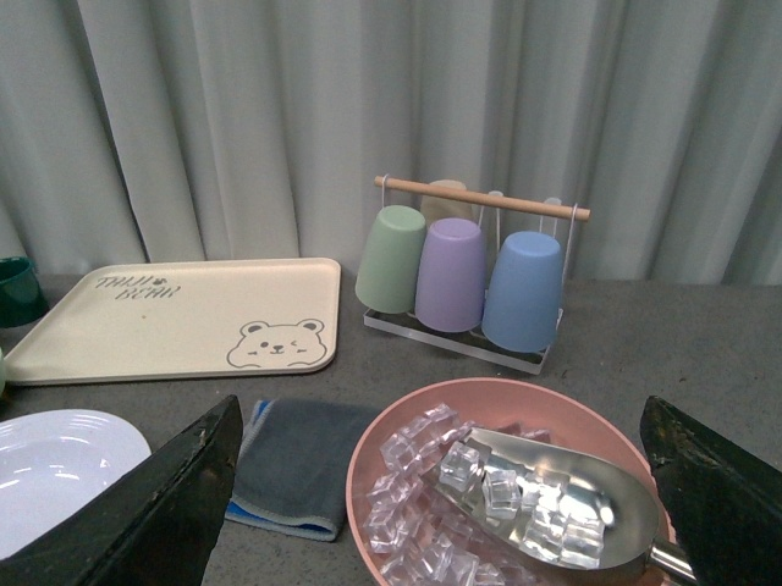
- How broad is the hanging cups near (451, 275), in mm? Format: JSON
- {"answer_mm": 68}
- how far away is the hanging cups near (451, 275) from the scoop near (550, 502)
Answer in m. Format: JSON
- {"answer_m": 0.247}
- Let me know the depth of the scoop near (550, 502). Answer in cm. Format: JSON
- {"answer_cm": 31.0}
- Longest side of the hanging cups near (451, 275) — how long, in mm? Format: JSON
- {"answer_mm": 123}
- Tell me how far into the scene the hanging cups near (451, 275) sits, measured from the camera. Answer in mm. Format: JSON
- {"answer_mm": 499}
